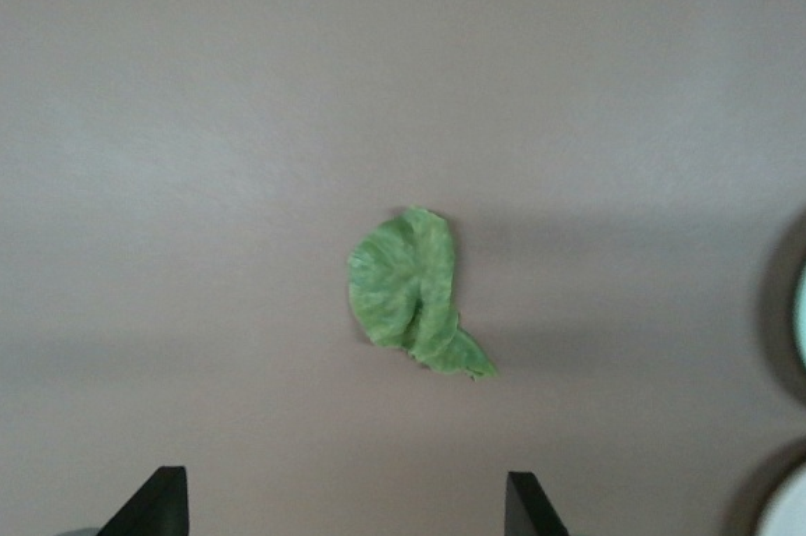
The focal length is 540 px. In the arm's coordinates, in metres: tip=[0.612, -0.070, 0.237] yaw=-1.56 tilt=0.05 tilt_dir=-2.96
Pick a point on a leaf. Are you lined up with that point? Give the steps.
Leaf: pixel (403, 263)
Going straight down, the gripper lands at: (364, 333)
Error right in the image: about 0.030 m
Error up in the image: about 0.051 m
Image right, in the arm's axes = (cos(yaw), sin(yaw)) = (cos(-1.56), sin(-1.56)) = (0.011, -1.000)
Image up, in the arm's axes = (-sin(yaw), cos(yaw)) = (1.000, 0.011)
Move = error right * image right + error up * image up = 0.030 * (0.011, -1.000) + 0.051 * (1.000, 0.011) = (0.051, -0.029) m
New position = tip + move = (0.612, -0.070) + (0.051, -0.029) = (0.663, -0.099) m
Distance to move = sqrt(0.051^2 + (-0.029)^2) = 0.059 m
Lined up (within 0.02 m)? 0.059 >= 0.02, so no
